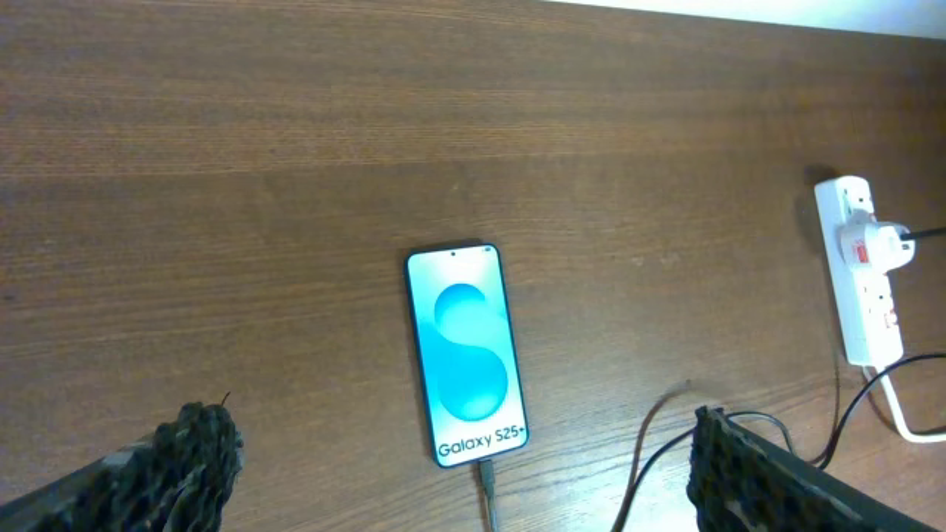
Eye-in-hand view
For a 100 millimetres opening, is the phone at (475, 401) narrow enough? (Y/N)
Y
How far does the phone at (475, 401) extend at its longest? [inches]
6.2 inches
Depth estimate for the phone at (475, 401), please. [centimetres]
35.7 centimetres
